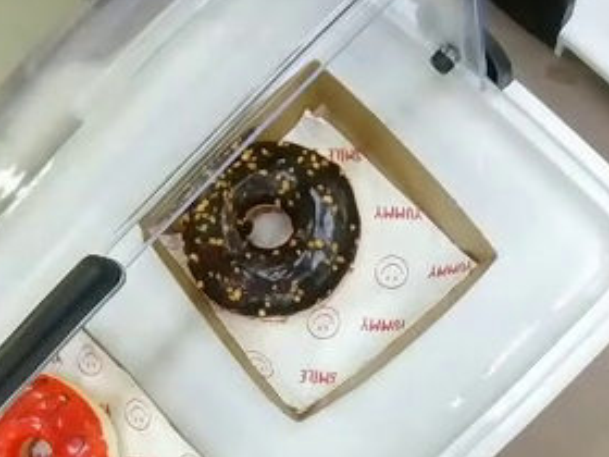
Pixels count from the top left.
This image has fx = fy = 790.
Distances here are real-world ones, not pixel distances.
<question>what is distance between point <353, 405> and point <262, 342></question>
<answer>0.058 metres.</answer>
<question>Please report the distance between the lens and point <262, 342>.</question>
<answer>0.408 metres.</answer>
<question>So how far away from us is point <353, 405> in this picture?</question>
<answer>0.401 metres.</answer>
